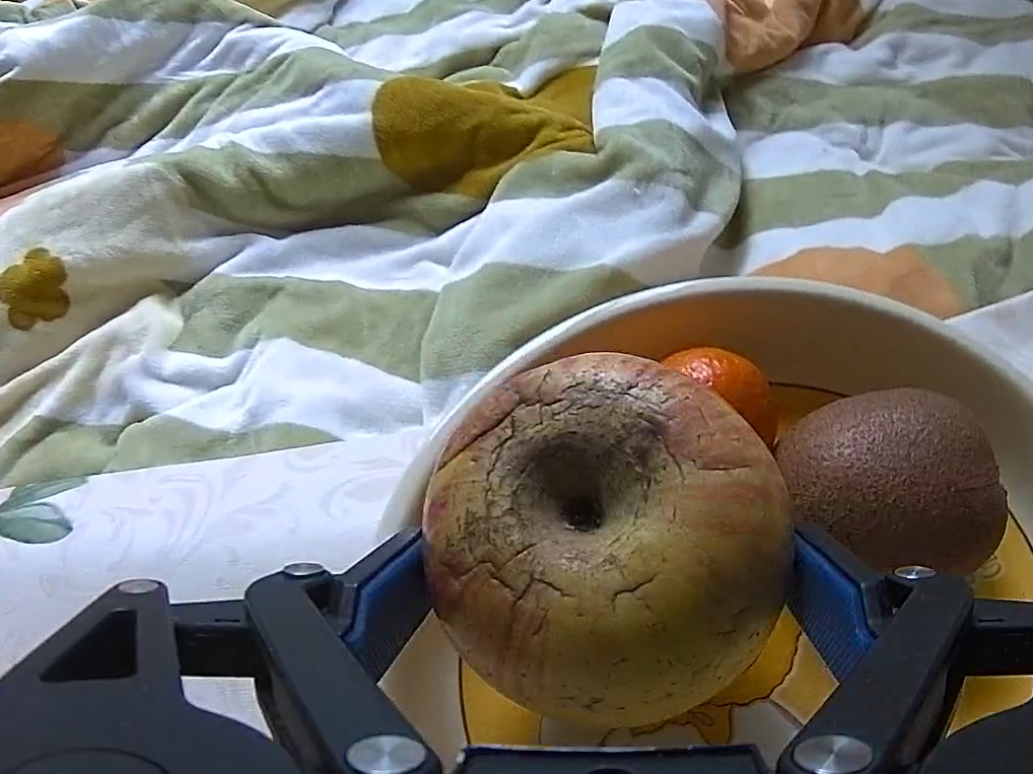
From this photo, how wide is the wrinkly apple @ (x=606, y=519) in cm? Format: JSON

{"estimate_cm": 6.3}

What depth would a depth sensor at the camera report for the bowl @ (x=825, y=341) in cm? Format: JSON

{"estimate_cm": 20.7}

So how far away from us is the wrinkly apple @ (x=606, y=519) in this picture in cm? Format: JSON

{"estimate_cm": 12.3}

